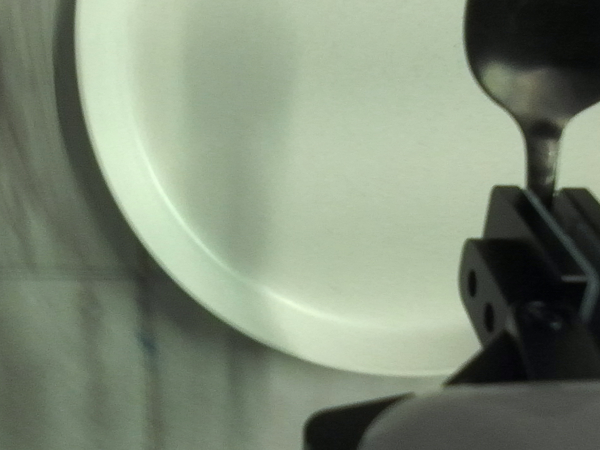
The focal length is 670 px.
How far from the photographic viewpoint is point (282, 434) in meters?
0.318

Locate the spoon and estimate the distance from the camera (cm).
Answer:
[581, 8], 14.0 cm

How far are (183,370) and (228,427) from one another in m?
0.038

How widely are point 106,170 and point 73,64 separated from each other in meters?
0.041

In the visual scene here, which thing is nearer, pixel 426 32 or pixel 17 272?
pixel 426 32

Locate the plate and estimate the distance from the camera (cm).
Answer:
(376, 152), 25.7 cm

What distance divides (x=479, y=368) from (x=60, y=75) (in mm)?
200

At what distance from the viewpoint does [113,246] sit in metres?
0.279

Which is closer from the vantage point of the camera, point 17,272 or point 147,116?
point 147,116

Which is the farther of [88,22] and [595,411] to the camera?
[88,22]

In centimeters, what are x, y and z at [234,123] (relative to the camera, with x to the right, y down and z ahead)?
(-2.5, -3.8, 25.3)

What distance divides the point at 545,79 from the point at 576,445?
0.094 meters

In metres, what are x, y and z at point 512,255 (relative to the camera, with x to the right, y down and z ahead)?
(0.043, 0.006, 0.139)

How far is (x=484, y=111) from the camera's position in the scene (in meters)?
0.250

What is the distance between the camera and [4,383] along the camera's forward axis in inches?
12.25

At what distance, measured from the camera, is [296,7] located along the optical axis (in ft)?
0.774

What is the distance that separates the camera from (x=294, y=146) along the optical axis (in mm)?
256

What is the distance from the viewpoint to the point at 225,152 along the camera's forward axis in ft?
0.844

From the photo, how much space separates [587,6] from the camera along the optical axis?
140 millimetres
